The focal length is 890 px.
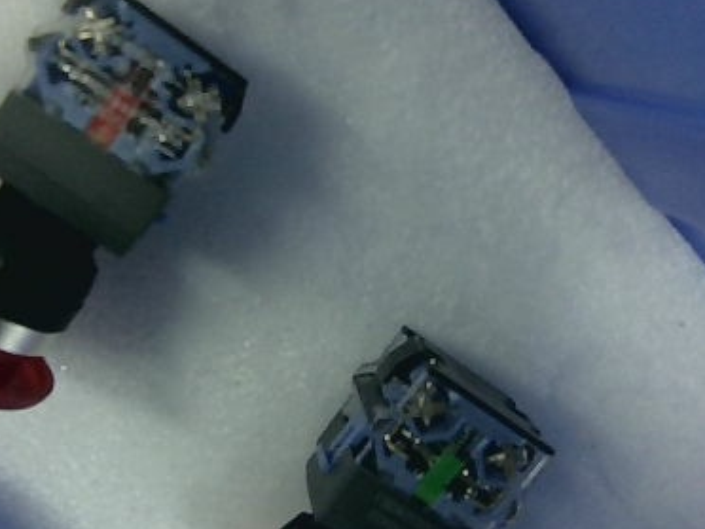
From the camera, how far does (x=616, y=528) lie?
243 millimetres

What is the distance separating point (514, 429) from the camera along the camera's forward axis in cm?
20.9

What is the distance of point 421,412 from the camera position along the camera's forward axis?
0.675ft

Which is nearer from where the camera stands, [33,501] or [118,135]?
[118,135]

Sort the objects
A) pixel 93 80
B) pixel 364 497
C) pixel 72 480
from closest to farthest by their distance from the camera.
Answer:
pixel 93 80
pixel 364 497
pixel 72 480

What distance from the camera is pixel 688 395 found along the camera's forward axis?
23.4 centimetres

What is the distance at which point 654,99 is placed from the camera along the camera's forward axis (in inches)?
6.77

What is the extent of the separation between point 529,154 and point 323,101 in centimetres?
5.1

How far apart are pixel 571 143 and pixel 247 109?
77mm

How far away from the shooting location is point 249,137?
0.676ft

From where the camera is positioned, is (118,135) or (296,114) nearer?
(118,135)

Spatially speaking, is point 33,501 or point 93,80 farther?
point 33,501

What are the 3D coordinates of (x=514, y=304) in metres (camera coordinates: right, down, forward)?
(0.040, 0.010, 0.222)

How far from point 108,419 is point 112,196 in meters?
0.07

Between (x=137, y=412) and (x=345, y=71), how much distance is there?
100 mm

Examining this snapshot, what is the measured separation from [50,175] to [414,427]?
98 mm

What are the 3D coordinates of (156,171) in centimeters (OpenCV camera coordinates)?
(-4.1, -1.9, 18.4)

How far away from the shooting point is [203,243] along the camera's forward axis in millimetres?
212

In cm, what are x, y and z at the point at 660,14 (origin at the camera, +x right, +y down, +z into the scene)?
(4.9, -4.0, 14.3)

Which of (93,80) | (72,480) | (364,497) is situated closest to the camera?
(93,80)

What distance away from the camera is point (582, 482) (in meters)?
0.24

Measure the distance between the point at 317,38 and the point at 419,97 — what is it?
0.03m

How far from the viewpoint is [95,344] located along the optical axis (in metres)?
0.22
